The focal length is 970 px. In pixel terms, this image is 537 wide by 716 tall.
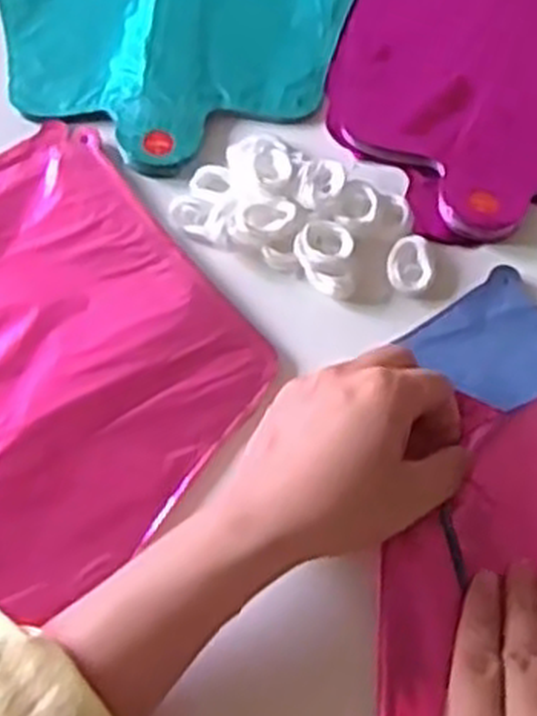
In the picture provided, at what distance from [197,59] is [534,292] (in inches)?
8.68

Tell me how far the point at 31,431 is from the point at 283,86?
22.2 centimetres

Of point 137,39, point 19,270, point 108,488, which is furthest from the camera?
point 137,39

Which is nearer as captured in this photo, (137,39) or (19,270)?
(19,270)

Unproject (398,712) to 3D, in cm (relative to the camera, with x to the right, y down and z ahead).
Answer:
(5.3, 14.1, 39.7)

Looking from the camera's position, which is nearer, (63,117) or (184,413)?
(184,413)

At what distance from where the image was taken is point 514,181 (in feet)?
1.581

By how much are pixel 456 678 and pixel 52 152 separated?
31.7 centimetres

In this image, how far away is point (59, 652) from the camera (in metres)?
0.339

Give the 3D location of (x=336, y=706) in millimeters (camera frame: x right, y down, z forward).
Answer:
(29, 141, 408)

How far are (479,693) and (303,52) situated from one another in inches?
13.19

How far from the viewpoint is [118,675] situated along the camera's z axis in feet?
1.153

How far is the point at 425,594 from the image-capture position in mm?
413

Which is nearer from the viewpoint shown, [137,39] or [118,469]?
[118,469]

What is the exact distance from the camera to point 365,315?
1.511ft

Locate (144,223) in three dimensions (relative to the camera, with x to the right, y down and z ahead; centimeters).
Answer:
(-6.1, -6.7, 48.1)

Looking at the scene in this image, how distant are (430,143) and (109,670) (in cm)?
29.6

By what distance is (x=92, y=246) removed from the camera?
0.477 metres

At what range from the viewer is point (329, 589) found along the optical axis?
0.416 m

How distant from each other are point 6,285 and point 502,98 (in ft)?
0.888

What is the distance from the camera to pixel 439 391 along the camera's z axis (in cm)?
39.9

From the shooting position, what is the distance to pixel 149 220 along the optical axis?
0.482 metres

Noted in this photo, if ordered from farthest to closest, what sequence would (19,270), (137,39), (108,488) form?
(137,39), (19,270), (108,488)
